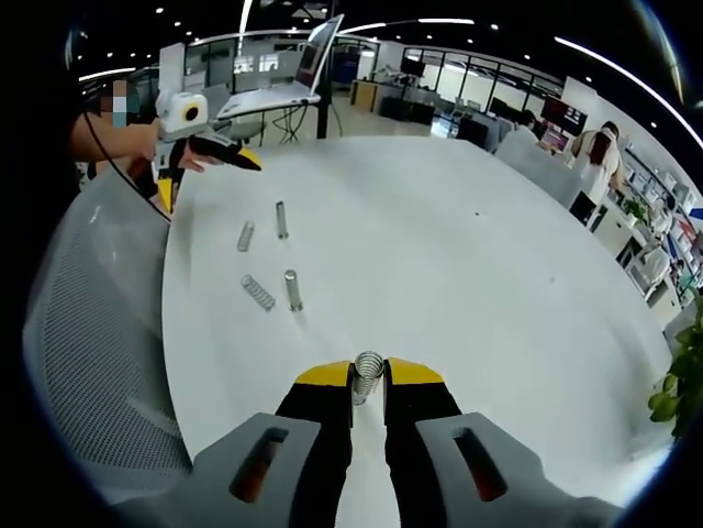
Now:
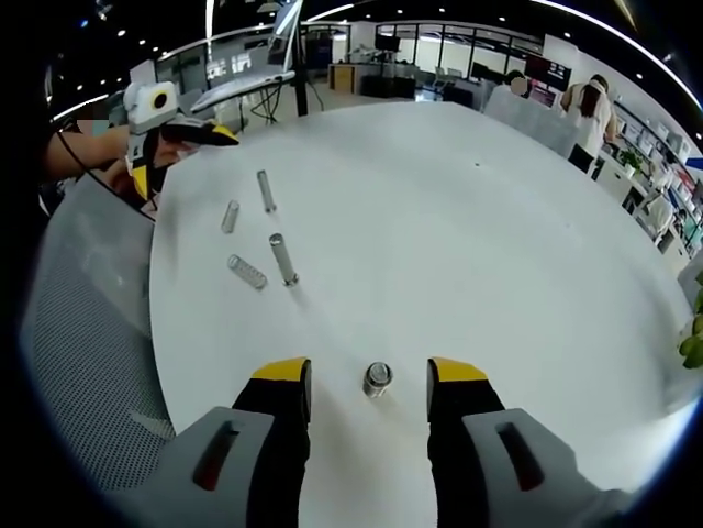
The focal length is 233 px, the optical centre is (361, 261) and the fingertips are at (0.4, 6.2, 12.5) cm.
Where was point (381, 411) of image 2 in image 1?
[364, 423]
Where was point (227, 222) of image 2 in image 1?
[243, 241]
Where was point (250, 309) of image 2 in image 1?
[258, 327]
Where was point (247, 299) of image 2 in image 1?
[255, 319]
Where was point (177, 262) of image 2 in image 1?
[190, 267]
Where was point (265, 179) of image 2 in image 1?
[282, 210]
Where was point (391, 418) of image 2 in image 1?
[370, 428]
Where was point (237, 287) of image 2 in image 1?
[247, 306]
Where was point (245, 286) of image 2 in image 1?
[255, 305]
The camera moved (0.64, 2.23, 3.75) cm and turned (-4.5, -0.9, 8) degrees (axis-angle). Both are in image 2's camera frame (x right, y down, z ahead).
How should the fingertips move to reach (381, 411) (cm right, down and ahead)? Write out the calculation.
In image 1: (364, 423)
Lens distortion: too large to triangulate
Depth ≈ 14.4 cm
Right of the camera ≈ 1.5 cm
Down from the camera ≈ 11.0 cm
Offset = (right, down, depth) - fingertips = (1.5, 11.0, 14.4) - (0.4, 6.2, 12.5) = (1.1, 4.8, 1.9) cm
Between the fingers? no
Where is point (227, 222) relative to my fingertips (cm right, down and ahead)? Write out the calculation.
In image 1: (243, 241)
Lens distortion: too large to triangulate
Depth ≈ 26.5 cm
Right of the camera ≈ -17.3 cm
Down from the camera ≈ -5.0 cm
Offset = (right, down, depth) - fingertips = (-17.3, -5.0, 26.5) - (0.4, 6.2, 12.5) = (-17.7, -11.2, 14.0) cm
Between the fingers? no
